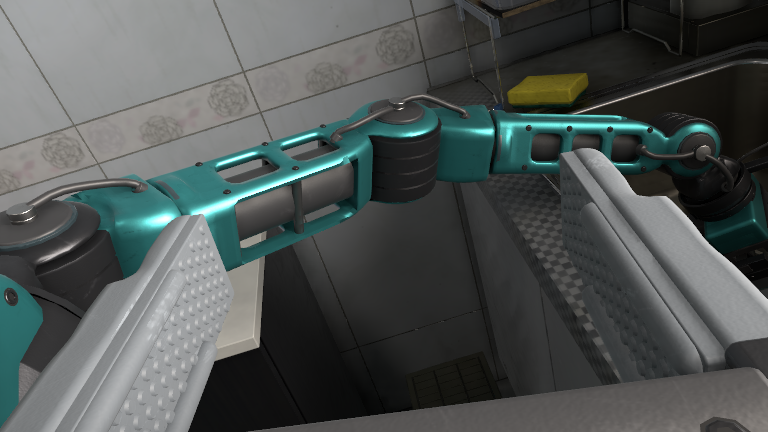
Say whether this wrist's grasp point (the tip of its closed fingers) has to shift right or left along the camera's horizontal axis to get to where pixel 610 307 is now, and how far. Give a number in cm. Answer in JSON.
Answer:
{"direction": "right", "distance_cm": 4.8}

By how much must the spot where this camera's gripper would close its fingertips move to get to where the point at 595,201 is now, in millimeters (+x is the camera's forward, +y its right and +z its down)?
(-35, 45, -6)

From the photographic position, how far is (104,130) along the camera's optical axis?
948 mm

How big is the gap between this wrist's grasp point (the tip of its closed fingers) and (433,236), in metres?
1.01

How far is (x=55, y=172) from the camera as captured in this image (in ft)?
3.19

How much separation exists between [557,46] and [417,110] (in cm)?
59.1

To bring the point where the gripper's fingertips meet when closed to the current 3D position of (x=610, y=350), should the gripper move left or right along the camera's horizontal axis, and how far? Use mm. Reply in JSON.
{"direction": "right", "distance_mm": 46}

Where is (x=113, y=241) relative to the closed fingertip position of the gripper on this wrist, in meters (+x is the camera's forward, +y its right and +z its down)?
(0.206, -0.175, 0.013)

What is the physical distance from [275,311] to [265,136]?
0.33 metres

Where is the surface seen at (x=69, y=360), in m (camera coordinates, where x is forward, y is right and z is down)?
(0.103, -0.058, 0.027)

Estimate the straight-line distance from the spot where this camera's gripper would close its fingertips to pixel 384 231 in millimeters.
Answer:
984

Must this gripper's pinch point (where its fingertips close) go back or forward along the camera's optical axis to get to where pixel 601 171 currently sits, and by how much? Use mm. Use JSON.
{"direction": "back", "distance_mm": 26}

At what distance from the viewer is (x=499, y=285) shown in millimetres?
1001

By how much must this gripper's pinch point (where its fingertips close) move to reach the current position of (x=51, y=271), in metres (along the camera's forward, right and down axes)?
(0.169, -0.193, 0.029)

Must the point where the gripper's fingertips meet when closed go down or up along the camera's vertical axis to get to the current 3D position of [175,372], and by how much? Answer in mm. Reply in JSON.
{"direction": "down", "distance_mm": 31}

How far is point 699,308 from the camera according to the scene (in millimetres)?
85

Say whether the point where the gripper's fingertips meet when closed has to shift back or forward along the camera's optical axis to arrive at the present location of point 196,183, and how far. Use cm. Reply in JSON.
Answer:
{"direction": "forward", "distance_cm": 26.0}

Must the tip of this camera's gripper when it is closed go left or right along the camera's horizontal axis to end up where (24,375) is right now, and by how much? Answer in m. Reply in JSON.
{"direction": "left", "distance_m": 0.163}

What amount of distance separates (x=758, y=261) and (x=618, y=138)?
0.619ft

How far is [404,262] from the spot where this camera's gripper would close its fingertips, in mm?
1036
